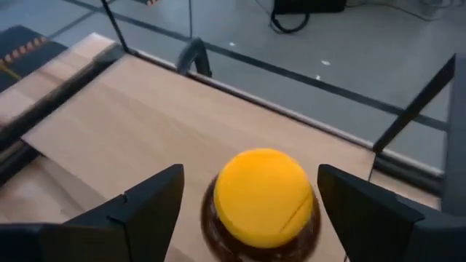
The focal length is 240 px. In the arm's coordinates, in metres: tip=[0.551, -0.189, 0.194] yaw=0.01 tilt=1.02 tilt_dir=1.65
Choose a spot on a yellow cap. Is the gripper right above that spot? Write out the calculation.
Yellow cap: pixel (263, 193)
Spot straight below the gripper: (254, 181)
Offset right in the picture ~ 0.004 m
Offset up in the picture ~ -0.005 m
Picture right, in the arm's axes = (cos(yaw), sin(yaw)) = (cos(0.01), sin(0.01)) = (1.000, 0.010)
Picture up, in the arm's axes = (-sin(yaw), cos(yaw)) = (-0.010, 1.000)
Move = offset right * picture right + offset up * picture up = 0.004 * (1.000, 0.010) + (-0.005) * (-0.010, 1.000) = (0.004, -0.005) m
Target = tip + move = (0.551, -0.189) + (0.004, -0.005) = (0.555, -0.194) m
Length of the move = sqrt(0.004**2 + (-0.005)**2) = 0.006 m
Lined up (within 0.02 m)? 0.006 < 0.02, so yes
